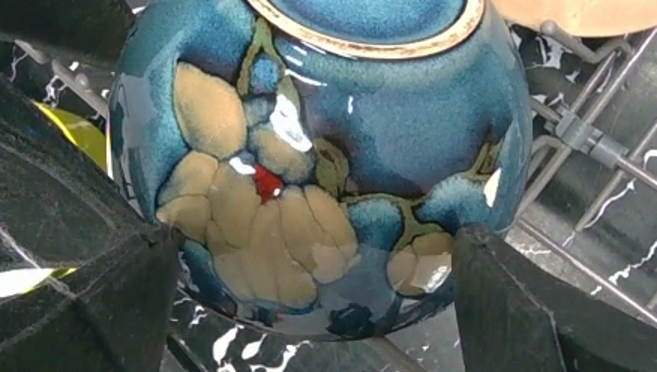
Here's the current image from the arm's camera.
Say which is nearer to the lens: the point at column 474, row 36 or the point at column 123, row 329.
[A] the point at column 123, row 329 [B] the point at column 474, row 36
[A]
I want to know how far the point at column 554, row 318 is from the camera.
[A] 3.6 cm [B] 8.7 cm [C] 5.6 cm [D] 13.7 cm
[B]
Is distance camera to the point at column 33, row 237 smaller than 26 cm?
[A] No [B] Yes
[B]
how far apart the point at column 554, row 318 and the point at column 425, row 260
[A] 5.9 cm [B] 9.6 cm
[A]
